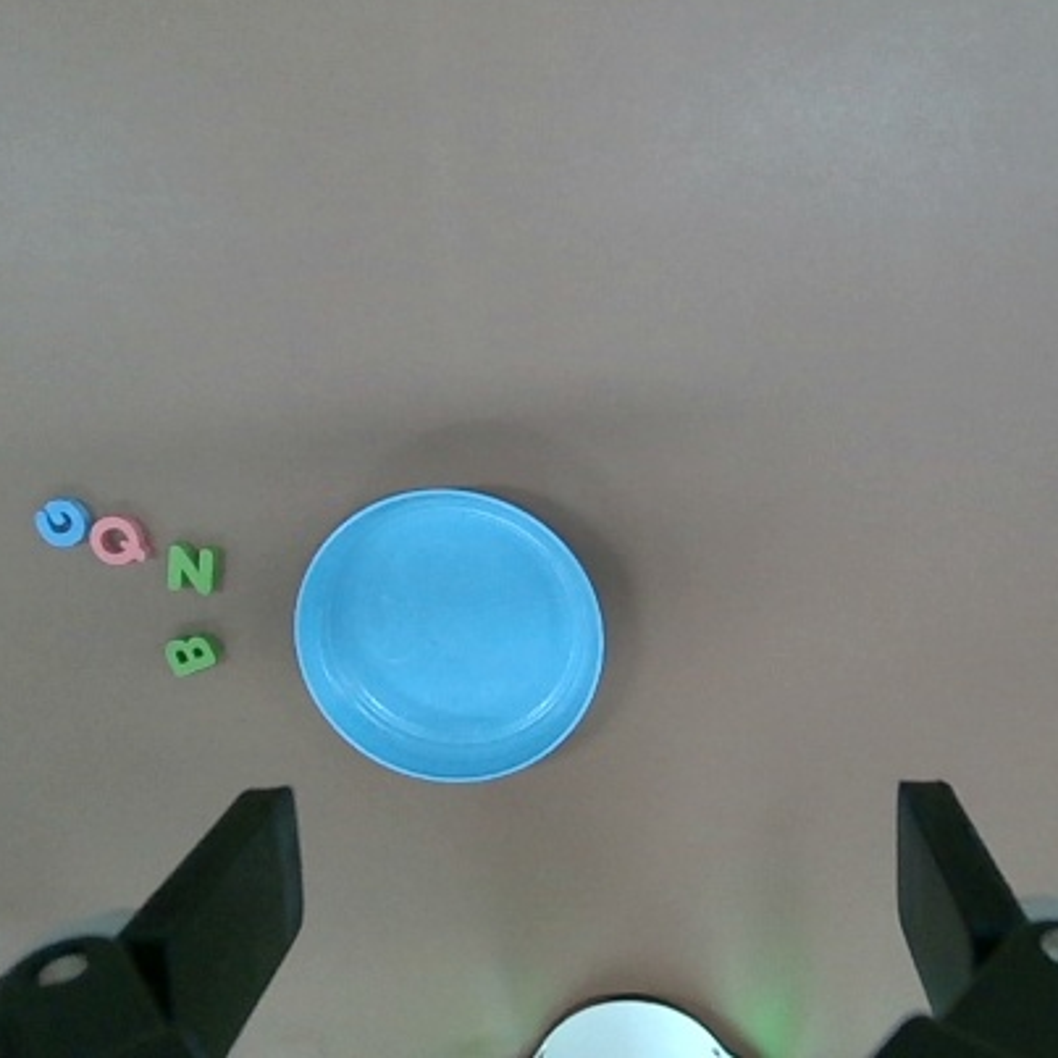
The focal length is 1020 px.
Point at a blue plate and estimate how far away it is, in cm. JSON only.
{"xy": [452, 644], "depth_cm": 66.8}
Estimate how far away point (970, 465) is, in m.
0.639
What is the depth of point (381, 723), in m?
0.673
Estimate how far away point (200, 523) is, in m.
0.664
